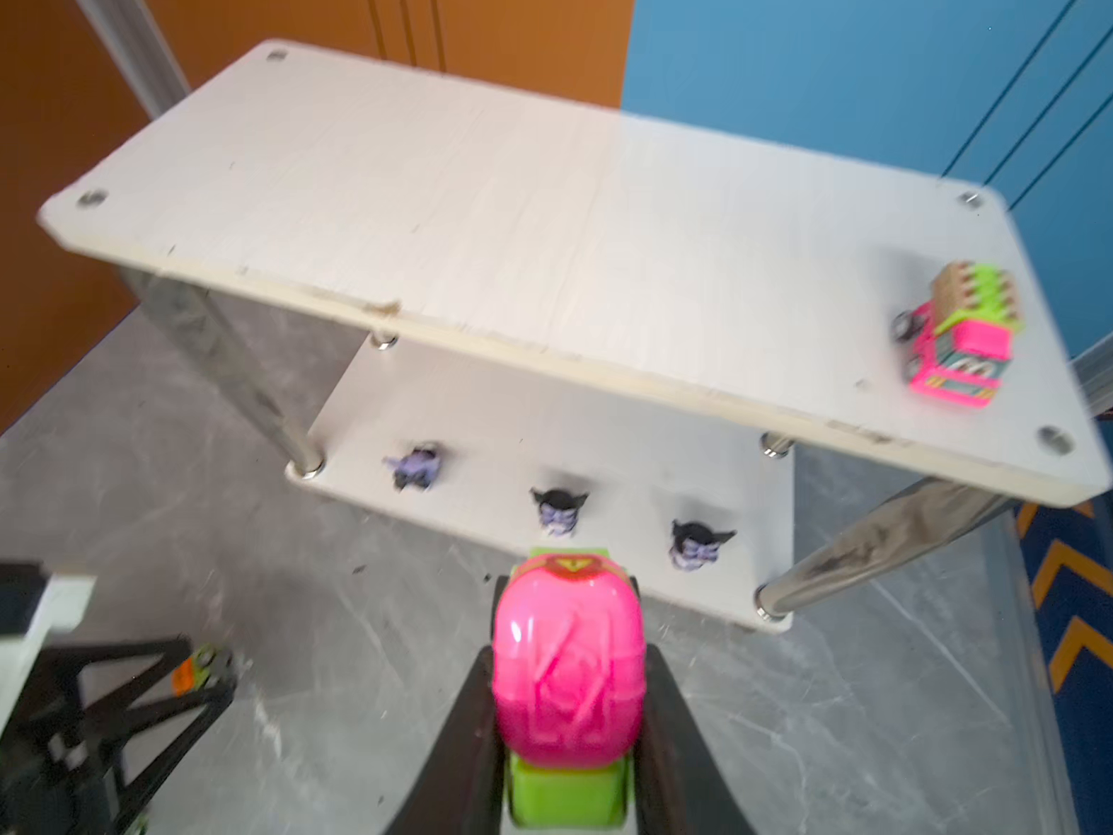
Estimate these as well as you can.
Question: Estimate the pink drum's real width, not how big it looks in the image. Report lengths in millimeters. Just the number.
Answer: 24

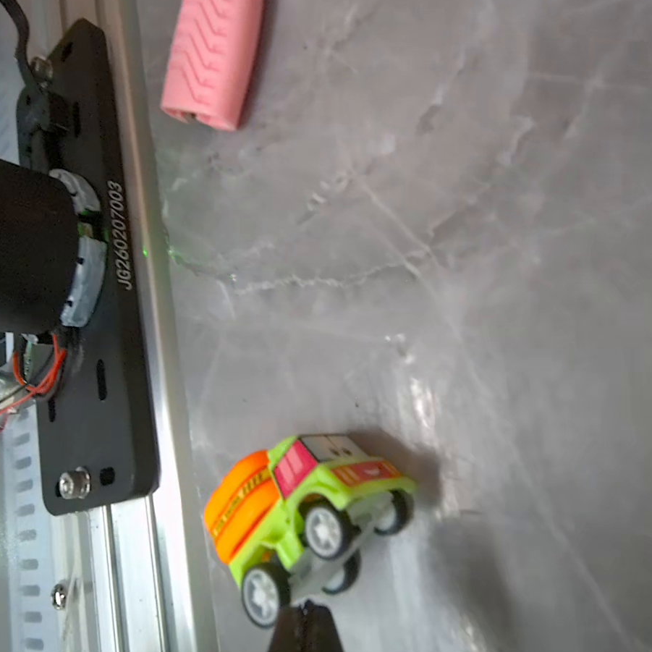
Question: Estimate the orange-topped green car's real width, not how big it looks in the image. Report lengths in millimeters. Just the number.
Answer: 49

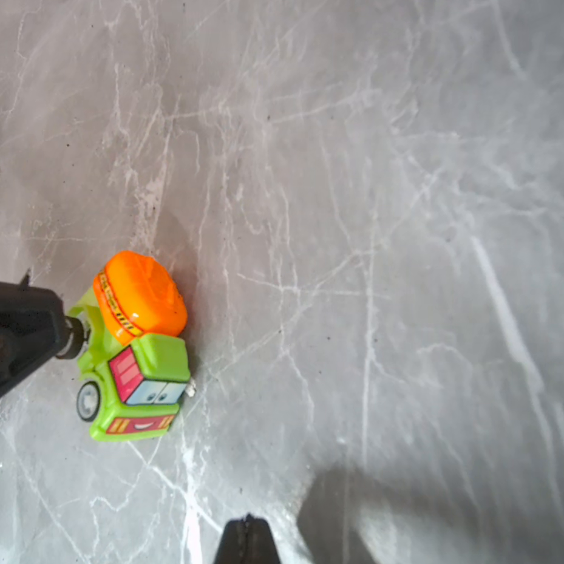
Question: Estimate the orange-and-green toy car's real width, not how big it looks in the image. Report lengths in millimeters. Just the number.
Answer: 29

